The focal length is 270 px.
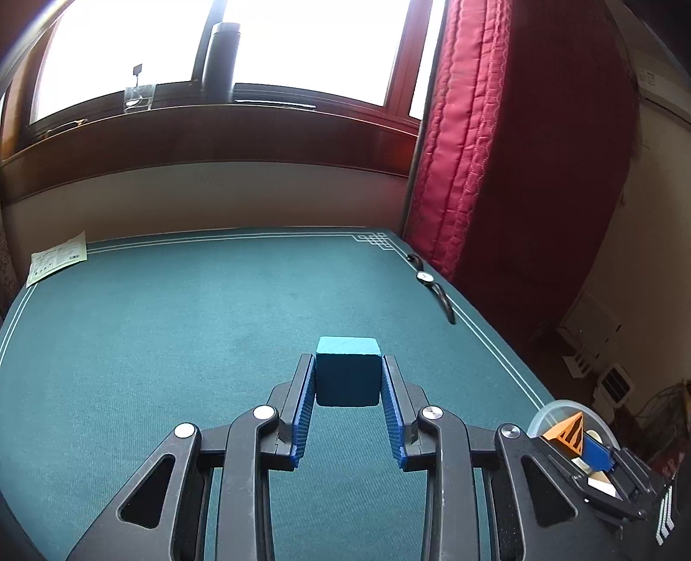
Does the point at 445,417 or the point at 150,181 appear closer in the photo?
the point at 445,417

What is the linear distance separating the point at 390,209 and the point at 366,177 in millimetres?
104

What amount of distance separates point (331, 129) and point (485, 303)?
498 mm

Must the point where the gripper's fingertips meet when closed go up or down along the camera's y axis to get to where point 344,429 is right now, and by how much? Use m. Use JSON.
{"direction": "down", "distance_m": 0.085}

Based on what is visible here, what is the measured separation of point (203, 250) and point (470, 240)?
448mm

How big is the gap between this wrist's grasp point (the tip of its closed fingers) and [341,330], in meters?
0.182

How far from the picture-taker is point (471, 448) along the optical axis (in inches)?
2.48

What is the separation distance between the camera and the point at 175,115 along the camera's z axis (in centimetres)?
32.3

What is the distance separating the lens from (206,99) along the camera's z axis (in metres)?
0.355

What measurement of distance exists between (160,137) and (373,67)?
564 millimetres

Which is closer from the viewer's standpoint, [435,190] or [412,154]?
[435,190]

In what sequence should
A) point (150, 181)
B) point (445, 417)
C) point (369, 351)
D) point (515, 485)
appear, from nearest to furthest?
point (515, 485)
point (445, 417)
point (369, 351)
point (150, 181)

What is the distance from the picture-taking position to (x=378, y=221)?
62.3 centimetres

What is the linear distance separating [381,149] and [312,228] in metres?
0.243

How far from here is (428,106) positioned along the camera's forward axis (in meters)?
0.424

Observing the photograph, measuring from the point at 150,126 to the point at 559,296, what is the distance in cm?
153.2

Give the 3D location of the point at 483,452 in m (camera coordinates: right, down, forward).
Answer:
(0.041, 0.048, 0.061)

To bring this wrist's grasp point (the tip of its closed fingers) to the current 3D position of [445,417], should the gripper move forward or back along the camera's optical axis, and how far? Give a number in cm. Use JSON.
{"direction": "back", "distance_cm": 5.8}

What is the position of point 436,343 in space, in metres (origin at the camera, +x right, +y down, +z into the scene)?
(0.117, 0.066, 0.326)

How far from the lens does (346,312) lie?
340mm

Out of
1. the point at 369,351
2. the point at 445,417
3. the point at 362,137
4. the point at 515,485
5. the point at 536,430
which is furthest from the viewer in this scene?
the point at 362,137

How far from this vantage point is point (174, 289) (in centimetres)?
29.7

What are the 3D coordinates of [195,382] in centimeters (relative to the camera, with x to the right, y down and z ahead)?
(-14.1, 8.4, 21.1)

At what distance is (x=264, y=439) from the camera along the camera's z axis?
0.068 m

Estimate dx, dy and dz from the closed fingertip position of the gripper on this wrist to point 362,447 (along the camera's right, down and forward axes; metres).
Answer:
(0.015, 0.098, 0.069)

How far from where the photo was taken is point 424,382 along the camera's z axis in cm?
27.0

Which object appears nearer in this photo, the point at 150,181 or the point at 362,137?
the point at 150,181
